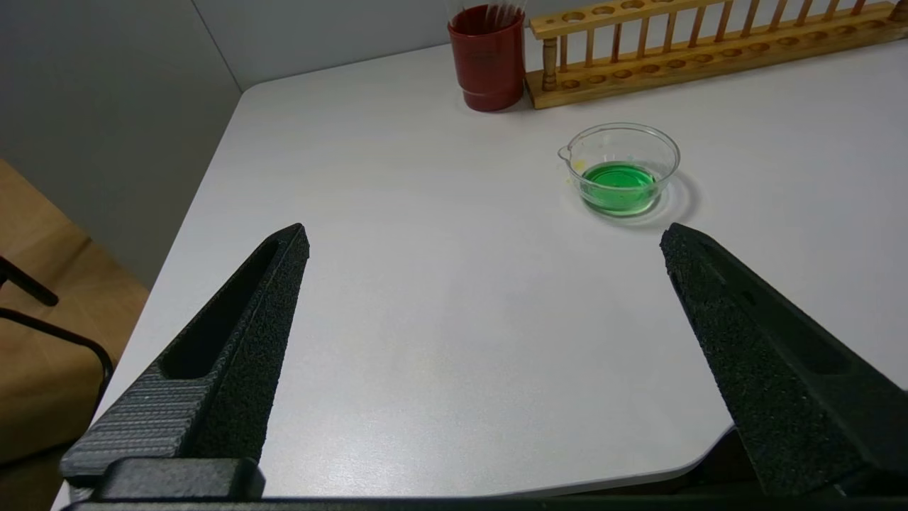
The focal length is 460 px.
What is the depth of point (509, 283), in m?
0.349
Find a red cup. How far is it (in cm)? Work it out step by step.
Position in the image: (486, 57)
Edges: (453, 56), (523, 56)
Apparent span = 523 - 453 = 70 px
True span ≈ 7.4 cm
Distance = focal length · true span / apparent span = 460 · 7.4 / 70 = 48.6 cm
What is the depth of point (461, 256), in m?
0.376
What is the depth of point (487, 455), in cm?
26.6
